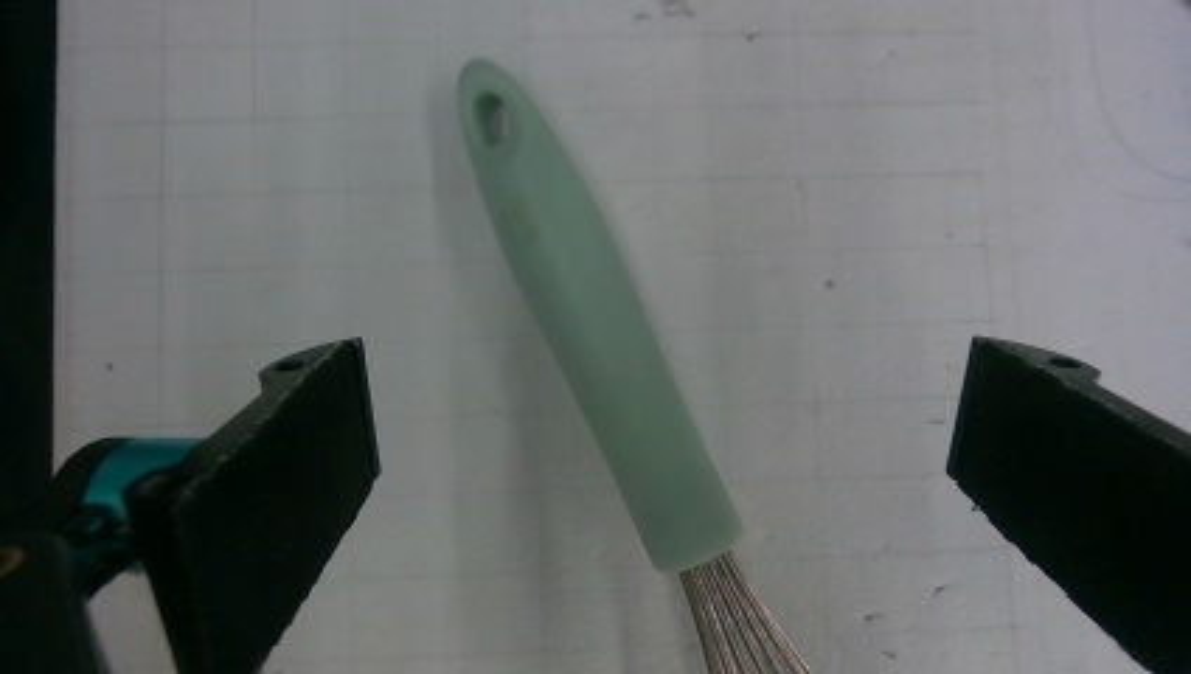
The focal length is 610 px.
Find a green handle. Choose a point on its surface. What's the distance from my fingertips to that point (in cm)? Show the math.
Where the fingertips would meet: at (643, 372), depth ≈ 11.2 cm
Green handle: at (599, 321), depth ≈ 13.3 cm
Ahead = object depth - fingertip depth = 13.3 - 11.2 = 2.1 cm
Right of the fingertips ≈ -0.8 cm
Down from the fingertips ≈ -1.0 cm
Straight-line distance = √(ahead² + right² + down²) = √(2.1² + (-0.8)² + (-1.0)²) = 2.5 cm
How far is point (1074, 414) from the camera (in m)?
0.071
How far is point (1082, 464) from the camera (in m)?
0.070
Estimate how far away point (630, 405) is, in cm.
13.1
